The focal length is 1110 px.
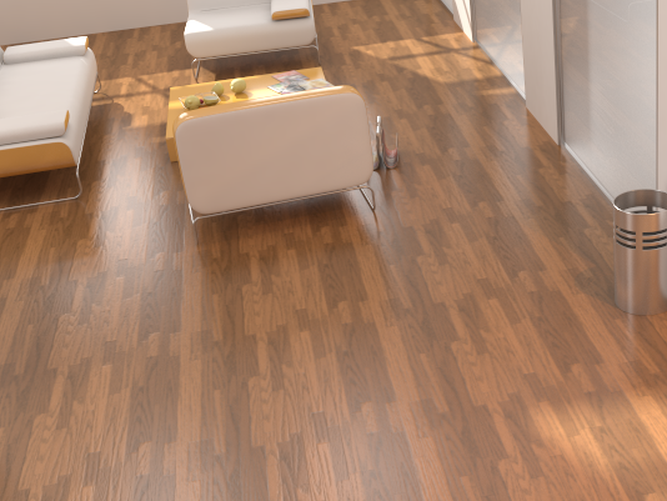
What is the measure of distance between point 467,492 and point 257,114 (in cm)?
236

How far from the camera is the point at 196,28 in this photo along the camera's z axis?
7986 mm

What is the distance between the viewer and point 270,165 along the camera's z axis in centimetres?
537

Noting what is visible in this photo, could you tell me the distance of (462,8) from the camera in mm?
8316

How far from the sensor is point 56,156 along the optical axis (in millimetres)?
6158

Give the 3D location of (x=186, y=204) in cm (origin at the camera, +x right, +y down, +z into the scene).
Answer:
(-77, -25, 602)

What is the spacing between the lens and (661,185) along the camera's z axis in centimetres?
451

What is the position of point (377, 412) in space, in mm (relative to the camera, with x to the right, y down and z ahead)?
(162, 588, 4016)

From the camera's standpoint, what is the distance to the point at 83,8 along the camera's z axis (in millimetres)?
9561

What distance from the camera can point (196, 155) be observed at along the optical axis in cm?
529

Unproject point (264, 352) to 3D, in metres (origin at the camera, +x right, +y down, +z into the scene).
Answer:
(-0.28, 0.41, 4.51)

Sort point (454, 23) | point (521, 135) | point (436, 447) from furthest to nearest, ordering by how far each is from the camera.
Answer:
point (454, 23) → point (521, 135) → point (436, 447)

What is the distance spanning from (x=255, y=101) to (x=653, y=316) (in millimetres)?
2134

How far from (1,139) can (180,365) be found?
224 centimetres

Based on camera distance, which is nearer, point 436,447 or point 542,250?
point 436,447

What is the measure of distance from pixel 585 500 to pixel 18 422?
215 cm

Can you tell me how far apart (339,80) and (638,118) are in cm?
328

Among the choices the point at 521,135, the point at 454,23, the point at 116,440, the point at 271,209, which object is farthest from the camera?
the point at 454,23

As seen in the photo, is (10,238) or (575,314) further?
(10,238)

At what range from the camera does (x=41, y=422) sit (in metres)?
4.27

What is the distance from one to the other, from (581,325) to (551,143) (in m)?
2.03

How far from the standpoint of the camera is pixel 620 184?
5143mm

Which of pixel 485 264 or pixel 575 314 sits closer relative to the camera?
pixel 575 314
